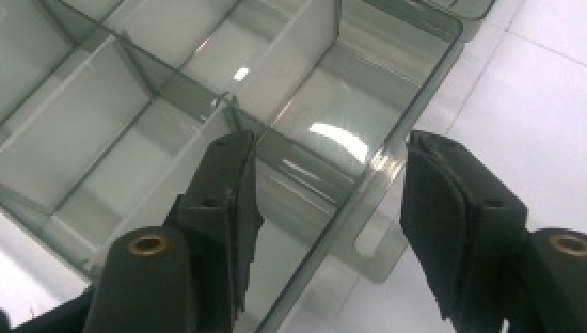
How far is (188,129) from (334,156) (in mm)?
59

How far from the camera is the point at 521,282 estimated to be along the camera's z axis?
0.218 feet

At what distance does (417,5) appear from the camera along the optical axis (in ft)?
0.501

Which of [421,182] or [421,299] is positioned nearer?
[421,182]

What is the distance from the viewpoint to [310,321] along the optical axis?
15.7cm

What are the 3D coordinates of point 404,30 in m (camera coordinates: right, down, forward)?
(0.047, -0.057, 0.195)

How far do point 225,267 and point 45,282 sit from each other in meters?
0.126

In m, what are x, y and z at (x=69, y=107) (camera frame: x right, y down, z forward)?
(-0.075, -0.020, 0.155)

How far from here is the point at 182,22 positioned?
7.17 inches

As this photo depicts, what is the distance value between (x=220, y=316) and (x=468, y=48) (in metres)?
0.161

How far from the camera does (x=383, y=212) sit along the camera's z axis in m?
0.169

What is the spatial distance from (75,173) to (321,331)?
108mm

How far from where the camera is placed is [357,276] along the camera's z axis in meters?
0.161

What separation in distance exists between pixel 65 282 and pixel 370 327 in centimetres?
10.9

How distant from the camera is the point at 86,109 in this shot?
0.163m

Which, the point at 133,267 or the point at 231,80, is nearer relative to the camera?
the point at 133,267

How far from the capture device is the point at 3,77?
183 mm

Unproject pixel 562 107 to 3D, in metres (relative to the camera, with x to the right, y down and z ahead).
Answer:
(0.104, -0.023, 0.178)

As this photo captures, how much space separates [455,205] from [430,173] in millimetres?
10

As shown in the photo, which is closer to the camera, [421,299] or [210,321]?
[210,321]

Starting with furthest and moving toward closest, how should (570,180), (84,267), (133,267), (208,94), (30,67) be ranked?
(30,67) → (570,180) → (208,94) → (84,267) → (133,267)

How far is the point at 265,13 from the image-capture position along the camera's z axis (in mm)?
204

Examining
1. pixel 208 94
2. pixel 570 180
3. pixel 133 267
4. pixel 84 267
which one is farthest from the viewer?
pixel 570 180
